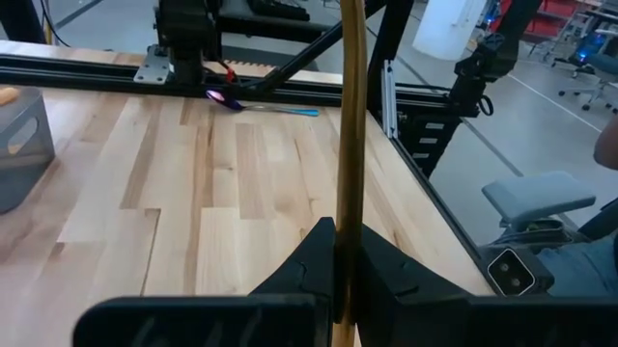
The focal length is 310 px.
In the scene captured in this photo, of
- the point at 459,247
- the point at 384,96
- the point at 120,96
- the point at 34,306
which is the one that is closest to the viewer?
the point at 34,306

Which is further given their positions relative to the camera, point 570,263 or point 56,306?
point 570,263

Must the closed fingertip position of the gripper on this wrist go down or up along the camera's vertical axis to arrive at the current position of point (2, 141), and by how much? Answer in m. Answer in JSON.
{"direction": "up", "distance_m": 0.052}

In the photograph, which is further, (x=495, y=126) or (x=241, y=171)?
(x=495, y=126)

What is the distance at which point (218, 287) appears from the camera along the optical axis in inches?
11.56

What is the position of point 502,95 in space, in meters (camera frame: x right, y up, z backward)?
(2.139, 0.903, -3.478)

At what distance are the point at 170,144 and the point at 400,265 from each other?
0.442m

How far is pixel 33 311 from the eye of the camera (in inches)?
9.76

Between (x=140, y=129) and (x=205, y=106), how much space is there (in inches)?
4.79

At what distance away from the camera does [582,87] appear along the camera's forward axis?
4.050 meters

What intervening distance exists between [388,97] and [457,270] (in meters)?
0.351

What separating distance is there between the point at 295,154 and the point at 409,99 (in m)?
0.359

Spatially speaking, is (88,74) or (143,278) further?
(88,74)

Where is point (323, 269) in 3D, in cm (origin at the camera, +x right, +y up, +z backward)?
(0.2, -2.0, -6.8)

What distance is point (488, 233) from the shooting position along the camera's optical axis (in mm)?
1675

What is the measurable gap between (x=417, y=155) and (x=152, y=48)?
63.3 centimetres

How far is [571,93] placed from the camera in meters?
3.914

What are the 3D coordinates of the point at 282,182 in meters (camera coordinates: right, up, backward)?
(-0.040, -0.009, -0.429)

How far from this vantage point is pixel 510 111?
315.3cm

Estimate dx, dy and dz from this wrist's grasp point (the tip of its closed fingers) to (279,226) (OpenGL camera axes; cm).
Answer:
(-4.8, -3.9, -25.7)

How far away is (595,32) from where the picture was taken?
12.203 feet

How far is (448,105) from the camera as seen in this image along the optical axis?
27.70 inches

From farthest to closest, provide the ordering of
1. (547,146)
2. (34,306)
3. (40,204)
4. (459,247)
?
(547,146) > (459,247) > (40,204) > (34,306)

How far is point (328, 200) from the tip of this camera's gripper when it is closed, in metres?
0.309

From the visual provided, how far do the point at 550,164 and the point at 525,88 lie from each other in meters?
1.920

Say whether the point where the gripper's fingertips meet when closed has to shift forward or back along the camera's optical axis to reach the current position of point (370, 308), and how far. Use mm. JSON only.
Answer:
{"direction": "back", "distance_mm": 36}

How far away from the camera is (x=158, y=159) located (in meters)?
0.418
